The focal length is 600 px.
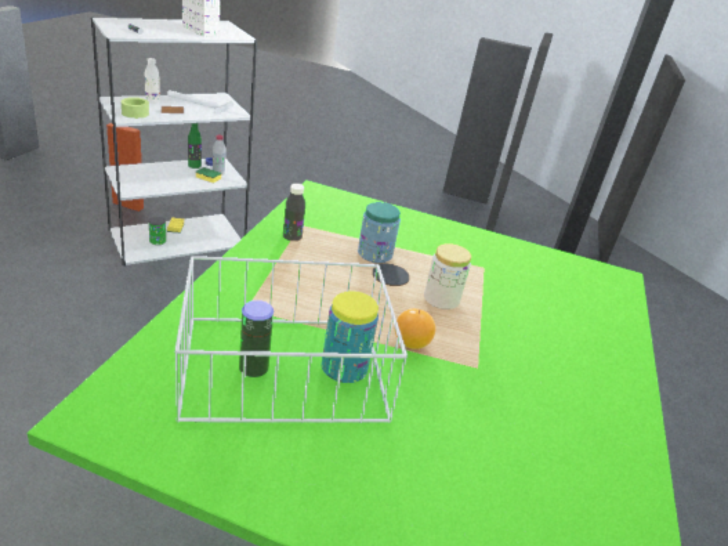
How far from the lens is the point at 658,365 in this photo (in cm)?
249.7

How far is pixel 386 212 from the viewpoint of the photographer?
1.383 m

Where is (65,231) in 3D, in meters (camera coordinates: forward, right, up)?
(2.655, -1.347, 0.187)

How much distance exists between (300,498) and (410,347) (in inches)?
15.35

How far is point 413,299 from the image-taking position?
52.13 inches

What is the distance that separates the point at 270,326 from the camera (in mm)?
998

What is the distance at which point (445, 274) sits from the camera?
1255mm

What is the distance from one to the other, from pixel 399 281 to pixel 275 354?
534 mm

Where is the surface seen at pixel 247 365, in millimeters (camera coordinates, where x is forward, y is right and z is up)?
(1028, -199, -159)

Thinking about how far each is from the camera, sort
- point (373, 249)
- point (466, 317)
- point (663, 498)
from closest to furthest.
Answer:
1. point (663, 498)
2. point (466, 317)
3. point (373, 249)

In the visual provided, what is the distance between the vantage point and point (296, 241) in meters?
1.456

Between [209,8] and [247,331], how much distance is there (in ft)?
5.320

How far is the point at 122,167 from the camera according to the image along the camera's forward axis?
8.405ft

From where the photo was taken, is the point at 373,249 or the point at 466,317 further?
the point at 373,249

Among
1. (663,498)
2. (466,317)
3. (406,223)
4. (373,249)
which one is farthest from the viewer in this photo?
(406,223)

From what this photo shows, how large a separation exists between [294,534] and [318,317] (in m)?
0.458

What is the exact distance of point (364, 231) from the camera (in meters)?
1.397

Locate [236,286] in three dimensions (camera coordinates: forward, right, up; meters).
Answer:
(1.263, -0.269, -0.029)

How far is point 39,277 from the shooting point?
92.67 inches

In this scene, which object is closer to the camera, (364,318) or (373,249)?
(364,318)

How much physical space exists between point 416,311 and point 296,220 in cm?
42.0

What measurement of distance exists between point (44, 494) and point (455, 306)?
1207mm
